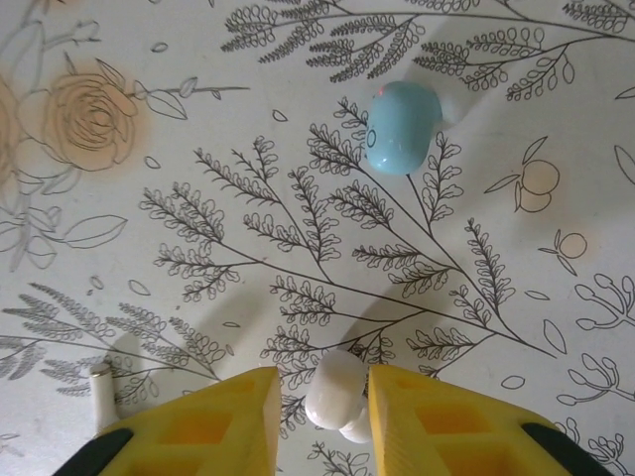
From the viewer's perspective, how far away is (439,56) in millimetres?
95

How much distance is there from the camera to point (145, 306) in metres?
0.115

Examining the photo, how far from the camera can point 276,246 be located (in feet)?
0.354

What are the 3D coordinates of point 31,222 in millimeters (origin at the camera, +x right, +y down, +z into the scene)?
(-85, -4, 113)

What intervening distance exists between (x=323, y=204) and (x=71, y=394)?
101mm

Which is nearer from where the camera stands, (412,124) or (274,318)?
(412,124)

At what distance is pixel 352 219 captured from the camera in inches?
4.12

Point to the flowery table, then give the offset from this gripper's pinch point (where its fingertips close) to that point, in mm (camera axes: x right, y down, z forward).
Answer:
[198, 149], offset (-34, -60, 11)

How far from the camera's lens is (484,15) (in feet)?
0.304

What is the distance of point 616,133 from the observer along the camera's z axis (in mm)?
95

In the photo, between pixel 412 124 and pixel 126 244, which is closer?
pixel 412 124

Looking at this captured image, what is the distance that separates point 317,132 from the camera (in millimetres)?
101

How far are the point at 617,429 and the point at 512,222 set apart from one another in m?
0.068

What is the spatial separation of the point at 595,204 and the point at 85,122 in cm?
13.8

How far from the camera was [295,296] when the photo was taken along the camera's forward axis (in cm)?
11.0

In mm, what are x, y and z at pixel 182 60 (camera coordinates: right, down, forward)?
(-36, -46, 101)

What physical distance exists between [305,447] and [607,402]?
88mm

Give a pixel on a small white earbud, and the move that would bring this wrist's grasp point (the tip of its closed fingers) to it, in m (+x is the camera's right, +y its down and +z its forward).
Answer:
(339, 385), offset (0.004, 0.002, 0.005)
